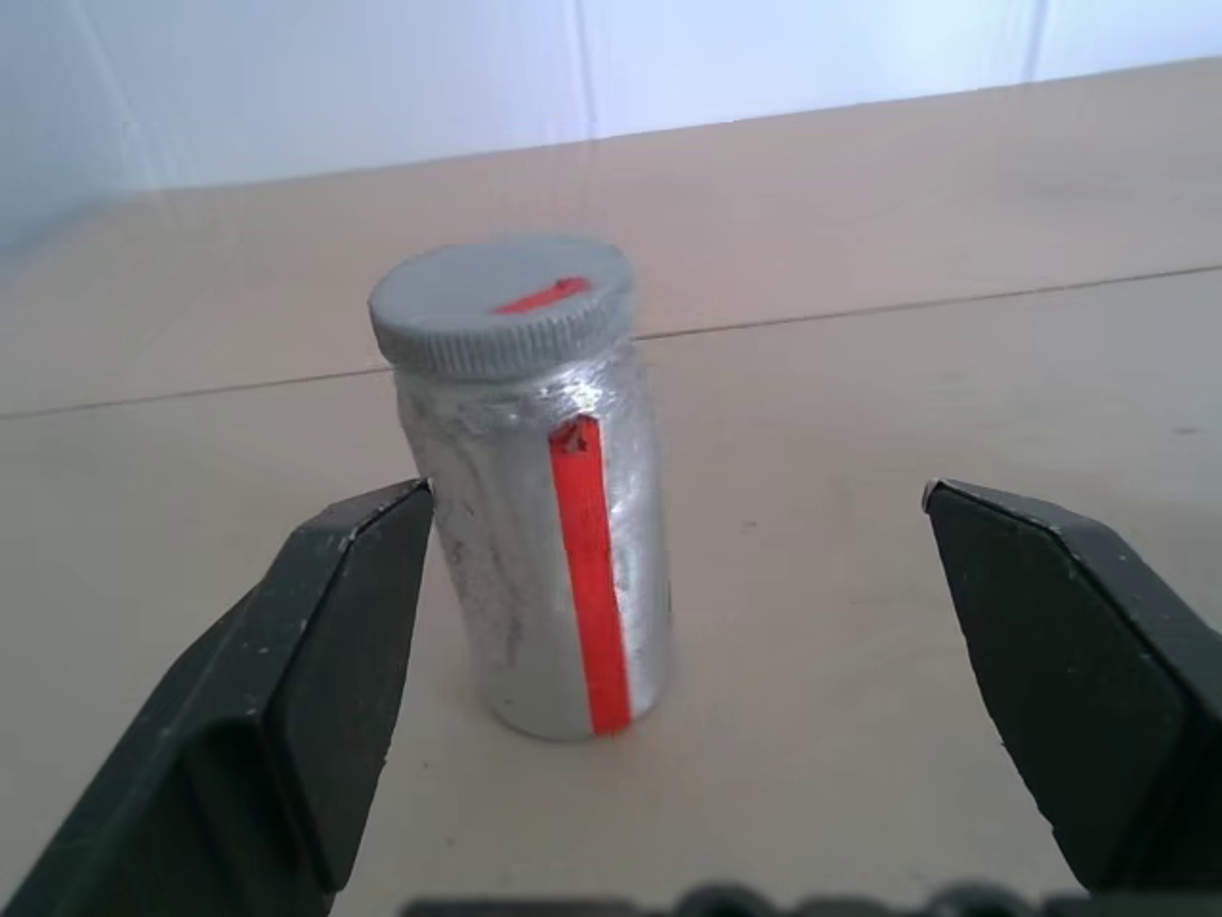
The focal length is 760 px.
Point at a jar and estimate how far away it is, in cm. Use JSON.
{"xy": [545, 556], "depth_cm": 14.9}
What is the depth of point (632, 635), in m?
0.168
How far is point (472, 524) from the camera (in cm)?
14.9
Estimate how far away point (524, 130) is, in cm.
68.4
